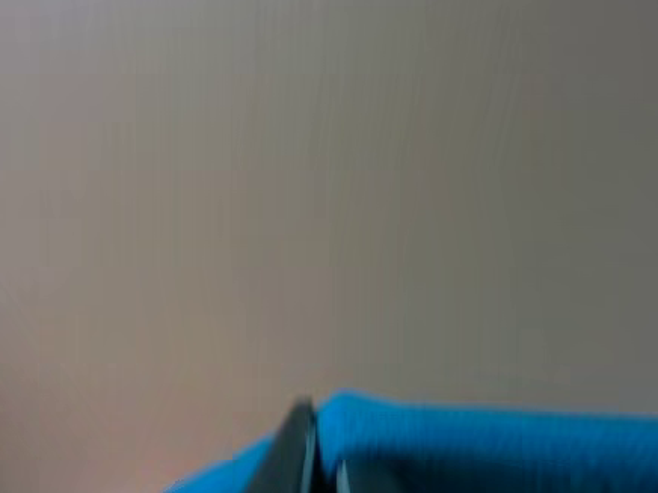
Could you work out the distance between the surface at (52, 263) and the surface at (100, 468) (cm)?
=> That's roughly 30.1 cm.
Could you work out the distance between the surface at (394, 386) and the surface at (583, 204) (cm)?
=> That's roughly 24.8 cm.
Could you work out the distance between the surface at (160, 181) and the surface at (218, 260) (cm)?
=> That's roughly 8.5 cm.
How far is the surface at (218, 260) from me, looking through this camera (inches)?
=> About 17.5 in.
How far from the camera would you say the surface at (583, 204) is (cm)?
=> The camera is 38.2 cm from the surface at (583, 204).
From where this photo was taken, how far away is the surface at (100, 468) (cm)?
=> Somewhere near 60.9 cm.
